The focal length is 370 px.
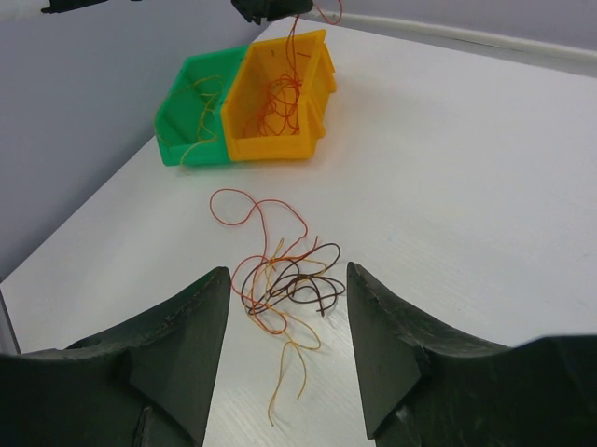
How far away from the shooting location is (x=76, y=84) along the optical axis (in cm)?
56.3

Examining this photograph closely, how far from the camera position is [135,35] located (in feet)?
1.917

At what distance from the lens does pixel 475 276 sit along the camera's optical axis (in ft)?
1.104

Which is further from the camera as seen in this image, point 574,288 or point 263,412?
point 263,412

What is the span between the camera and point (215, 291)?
0.396 ft

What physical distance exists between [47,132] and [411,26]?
1.943 feet

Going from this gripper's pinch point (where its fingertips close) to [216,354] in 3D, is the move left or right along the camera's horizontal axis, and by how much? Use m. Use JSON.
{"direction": "left", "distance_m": 0.023}

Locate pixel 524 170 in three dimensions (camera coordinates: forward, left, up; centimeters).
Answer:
(37.2, -22.9, 5.6)

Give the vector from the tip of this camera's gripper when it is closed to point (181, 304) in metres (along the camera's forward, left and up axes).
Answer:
(-0.049, 0.027, -0.002)

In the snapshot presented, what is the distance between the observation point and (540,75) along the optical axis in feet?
1.397

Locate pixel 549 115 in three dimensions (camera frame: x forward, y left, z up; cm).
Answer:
(39.5, -27.0, 12.0)

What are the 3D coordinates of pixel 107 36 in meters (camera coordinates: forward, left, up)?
(0.561, 0.296, 0.291)

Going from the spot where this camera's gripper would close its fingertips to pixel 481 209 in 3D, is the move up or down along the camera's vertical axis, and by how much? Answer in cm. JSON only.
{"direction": "up", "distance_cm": 3.6}

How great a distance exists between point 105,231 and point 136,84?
256 mm

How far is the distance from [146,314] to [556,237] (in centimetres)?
35.8

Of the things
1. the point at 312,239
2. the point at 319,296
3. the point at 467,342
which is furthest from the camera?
the point at 312,239

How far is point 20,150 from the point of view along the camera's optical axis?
1.828 feet

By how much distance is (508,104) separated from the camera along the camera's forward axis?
421 mm

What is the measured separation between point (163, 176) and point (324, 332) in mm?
374

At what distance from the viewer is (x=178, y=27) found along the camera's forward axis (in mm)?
620

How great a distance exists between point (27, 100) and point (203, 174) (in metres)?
0.278

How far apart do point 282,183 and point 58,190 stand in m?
0.410

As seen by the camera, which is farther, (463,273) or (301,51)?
(301,51)

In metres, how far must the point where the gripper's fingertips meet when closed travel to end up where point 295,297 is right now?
0.247

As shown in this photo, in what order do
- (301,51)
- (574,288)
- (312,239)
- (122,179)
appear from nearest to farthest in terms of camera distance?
(574,288) → (312,239) → (301,51) → (122,179)

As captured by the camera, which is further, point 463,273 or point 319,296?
point 319,296

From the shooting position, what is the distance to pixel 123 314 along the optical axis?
0.463 meters
